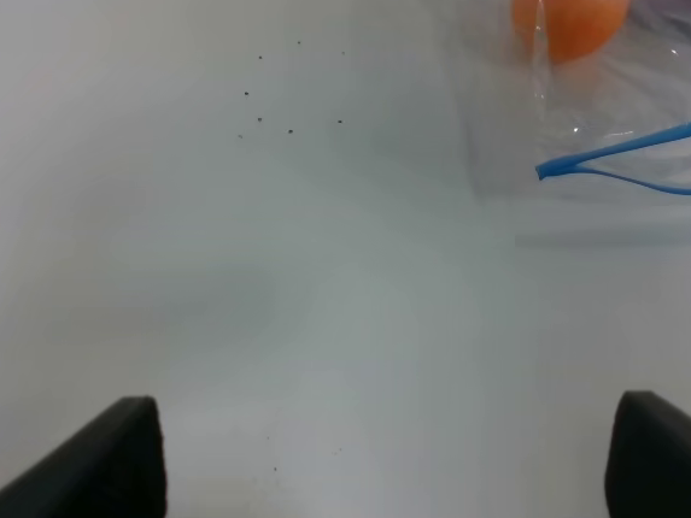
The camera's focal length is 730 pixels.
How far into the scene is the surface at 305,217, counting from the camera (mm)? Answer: approximately 433 mm
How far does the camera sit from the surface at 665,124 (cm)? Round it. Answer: approximately 45 cm
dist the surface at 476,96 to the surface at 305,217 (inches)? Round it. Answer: approximately 6 in
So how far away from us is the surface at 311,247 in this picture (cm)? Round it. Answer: approximately 42 cm
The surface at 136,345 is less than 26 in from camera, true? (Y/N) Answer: Y
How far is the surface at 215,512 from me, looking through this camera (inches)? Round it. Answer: approximately 14 in
